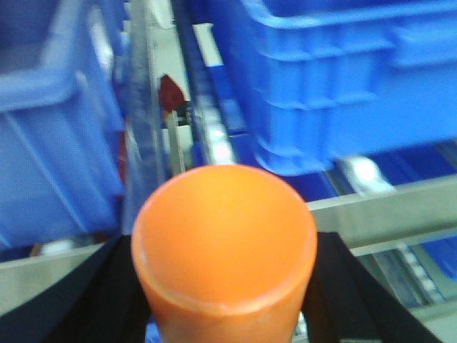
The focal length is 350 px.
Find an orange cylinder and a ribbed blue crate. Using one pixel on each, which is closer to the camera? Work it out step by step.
Orange cylinder: at (224, 239), depth ≈ 8.7 cm
Ribbed blue crate: at (61, 119), depth ≈ 24.8 cm
Depths: 8.7 < 24.8
Closer: orange cylinder
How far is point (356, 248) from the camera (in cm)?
36.0
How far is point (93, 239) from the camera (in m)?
0.349
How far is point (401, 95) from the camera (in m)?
0.336
